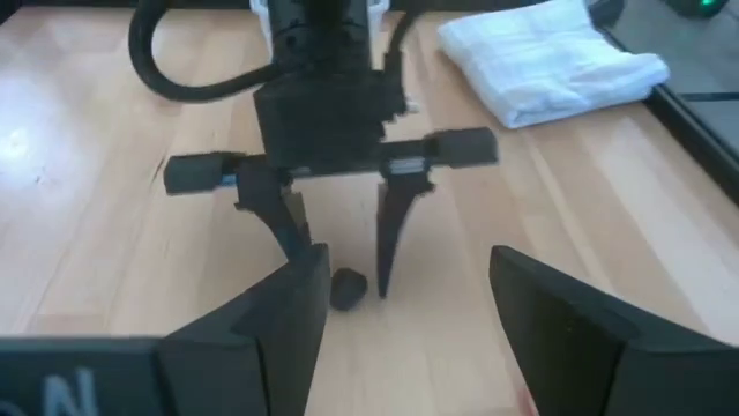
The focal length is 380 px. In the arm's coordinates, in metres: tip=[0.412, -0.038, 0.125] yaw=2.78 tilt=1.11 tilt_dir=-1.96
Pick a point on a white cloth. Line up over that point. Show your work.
White cloth: at (547, 73)
Going straight down, the gripper lands at: (374, 405)
Error right in the picture ≈ 0.163 m
Error up in the picture ≈ 0.280 m
Picture right, in the arm's axes = (cos(yaw), sin(yaw)) = (cos(2.78), sin(2.78)) = (-0.935, 0.354)
Picture up, in the arm's axes = (-sin(yaw), cos(yaw)) = (-0.354, -0.935)
Move = error right * picture right + error up * picture up = 0.163 * (-0.935, 0.354) + 0.280 * (-0.354, -0.935) = (-0.252, -0.204) m
Target = tip + move = (0.412, -0.038) + (-0.252, -0.204) = (0.160, -0.242) m
Length of the move = sqrt((-0.252)^2 + (-0.204)^2) = 0.324 m
Already lined up (within 0.02 m)? 0.324 >= 0.02, so no
